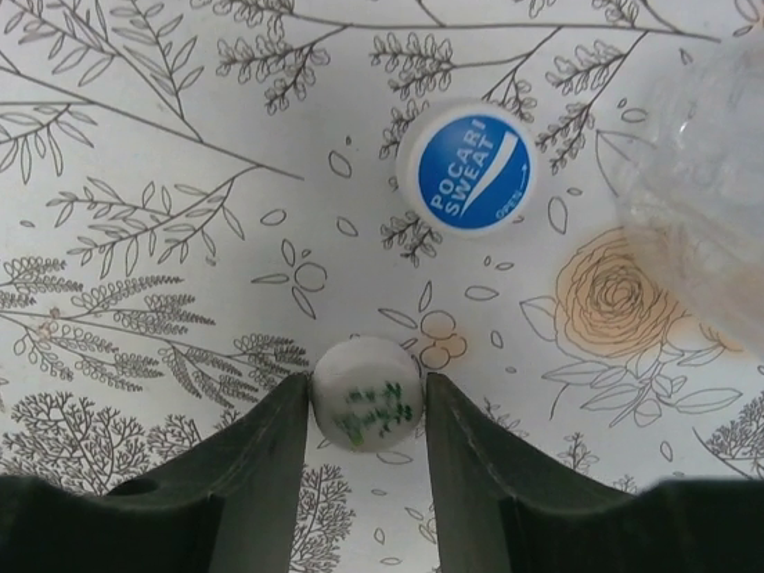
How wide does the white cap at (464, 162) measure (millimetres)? Somewhere near 32mm.
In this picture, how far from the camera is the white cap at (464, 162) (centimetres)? Roughly 11.6cm from the viewpoint.
